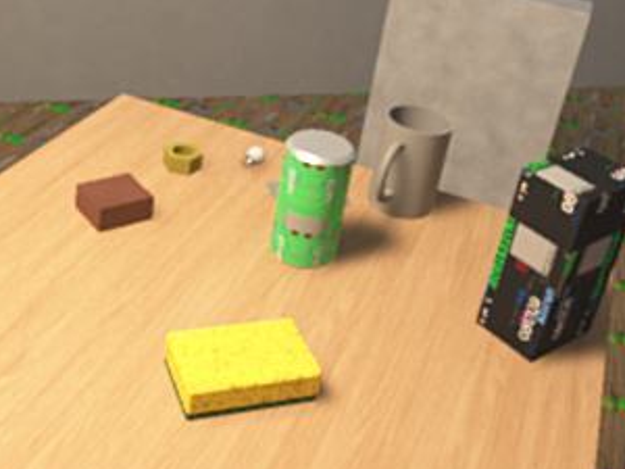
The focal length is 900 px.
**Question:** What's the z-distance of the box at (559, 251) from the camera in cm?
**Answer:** The depth is 75.8 cm.

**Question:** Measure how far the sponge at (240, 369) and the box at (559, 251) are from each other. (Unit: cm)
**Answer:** They're about 28.1 cm apart.

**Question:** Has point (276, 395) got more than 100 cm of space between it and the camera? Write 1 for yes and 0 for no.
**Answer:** 0

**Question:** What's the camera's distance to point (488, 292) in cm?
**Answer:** I'd say 82.9 cm.

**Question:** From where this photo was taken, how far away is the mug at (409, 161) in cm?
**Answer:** Looks like 95.3 cm.

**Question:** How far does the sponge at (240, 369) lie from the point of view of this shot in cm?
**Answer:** It's about 69.8 cm away.

